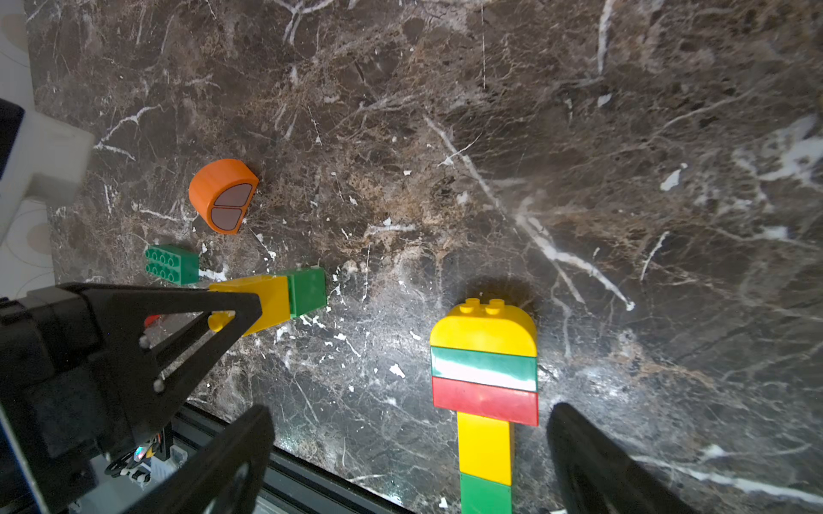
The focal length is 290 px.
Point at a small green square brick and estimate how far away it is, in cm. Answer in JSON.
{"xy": [484, 495], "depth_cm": 18.1}
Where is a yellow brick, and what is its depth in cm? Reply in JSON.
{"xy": [484, 434], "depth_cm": 17.7}
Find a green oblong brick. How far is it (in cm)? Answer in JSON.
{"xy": [498, 370], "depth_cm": 16.9}
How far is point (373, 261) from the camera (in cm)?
23.5
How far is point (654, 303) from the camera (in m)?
0.162
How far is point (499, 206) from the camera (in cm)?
19.1
